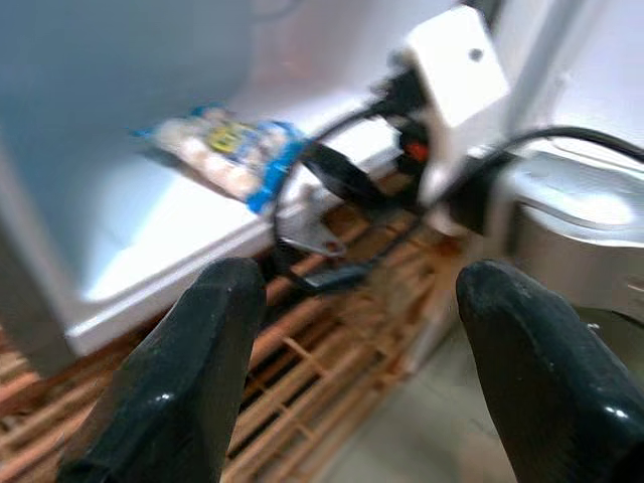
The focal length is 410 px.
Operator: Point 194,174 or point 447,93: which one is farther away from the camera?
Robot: Point 194,174
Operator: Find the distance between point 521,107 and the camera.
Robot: 0.341 m
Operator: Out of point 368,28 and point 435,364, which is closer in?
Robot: Point 368,28
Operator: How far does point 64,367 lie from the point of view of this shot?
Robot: 0.225 m
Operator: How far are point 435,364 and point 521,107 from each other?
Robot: 0.739 m
